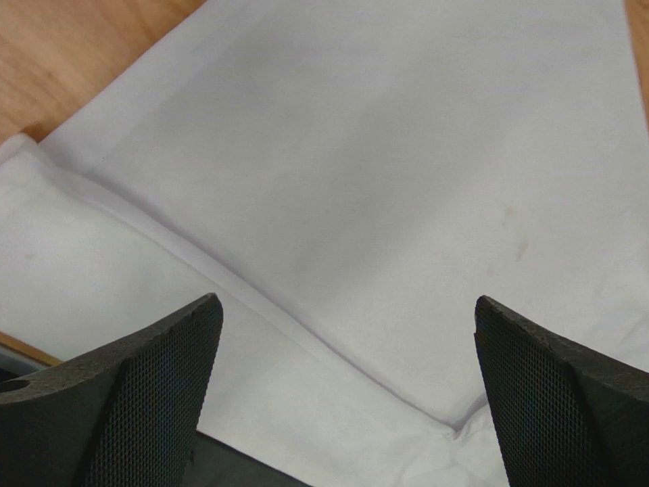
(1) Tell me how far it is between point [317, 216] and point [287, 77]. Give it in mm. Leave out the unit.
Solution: 74
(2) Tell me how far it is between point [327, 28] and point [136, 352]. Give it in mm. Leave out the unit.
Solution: 171
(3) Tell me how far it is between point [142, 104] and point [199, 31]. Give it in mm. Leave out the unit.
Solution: 40
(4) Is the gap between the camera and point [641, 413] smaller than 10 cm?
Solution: Yes
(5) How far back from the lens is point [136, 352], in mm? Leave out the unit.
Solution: 94
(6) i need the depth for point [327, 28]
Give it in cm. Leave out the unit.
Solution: 20.5
